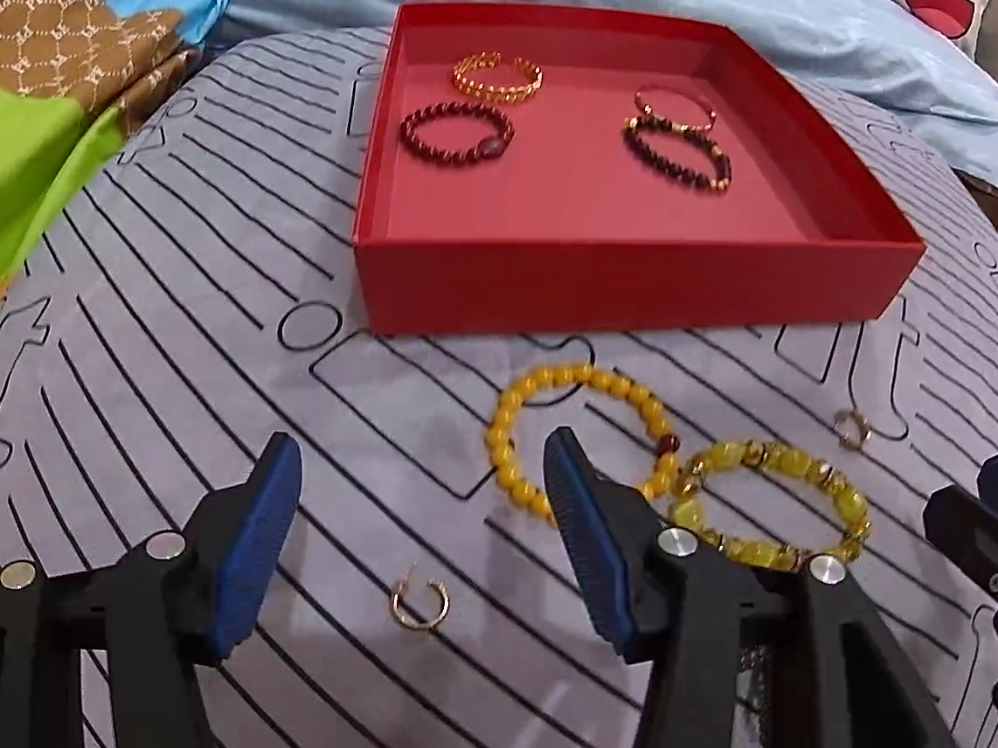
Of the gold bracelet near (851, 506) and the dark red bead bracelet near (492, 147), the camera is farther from the dark red bead bracelet.
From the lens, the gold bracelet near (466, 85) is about 12.6 inches away.
